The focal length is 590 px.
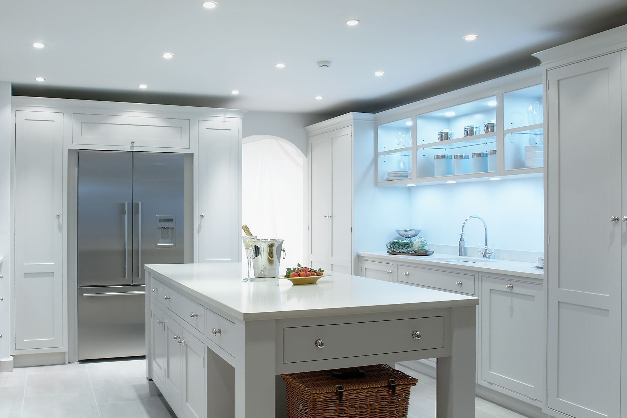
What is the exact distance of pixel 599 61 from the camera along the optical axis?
336 cm

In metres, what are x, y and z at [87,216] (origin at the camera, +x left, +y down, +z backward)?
(1.98, 0.07, -4.95)

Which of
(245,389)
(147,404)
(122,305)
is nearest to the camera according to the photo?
(245,389)

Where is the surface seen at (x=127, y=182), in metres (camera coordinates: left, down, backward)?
(1.66, -0.23, -5.10)

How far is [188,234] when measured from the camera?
5.42m

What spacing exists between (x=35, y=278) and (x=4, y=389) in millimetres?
1008

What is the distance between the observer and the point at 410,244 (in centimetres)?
543

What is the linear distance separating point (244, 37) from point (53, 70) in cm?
176

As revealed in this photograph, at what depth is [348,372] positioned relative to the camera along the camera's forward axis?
8.70 feet

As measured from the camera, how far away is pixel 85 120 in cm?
503

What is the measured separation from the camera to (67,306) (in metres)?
4.87

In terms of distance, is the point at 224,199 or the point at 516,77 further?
the point at 224,199

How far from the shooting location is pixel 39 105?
16.0ft

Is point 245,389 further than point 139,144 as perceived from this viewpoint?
No

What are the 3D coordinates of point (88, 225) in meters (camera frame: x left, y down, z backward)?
(1.96, 0.15, -4.94)

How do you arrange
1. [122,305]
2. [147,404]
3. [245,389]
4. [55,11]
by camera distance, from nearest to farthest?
[245,389], [55,11], [147,404], [122,305]

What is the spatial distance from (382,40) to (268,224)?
3002 millimetres

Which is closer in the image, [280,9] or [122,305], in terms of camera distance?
[280,9]

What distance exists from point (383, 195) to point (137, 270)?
2440mm

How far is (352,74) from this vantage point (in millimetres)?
4819

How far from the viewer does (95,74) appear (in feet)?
15.4

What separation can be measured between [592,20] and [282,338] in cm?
268

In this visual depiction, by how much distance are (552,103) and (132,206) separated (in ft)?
11.2
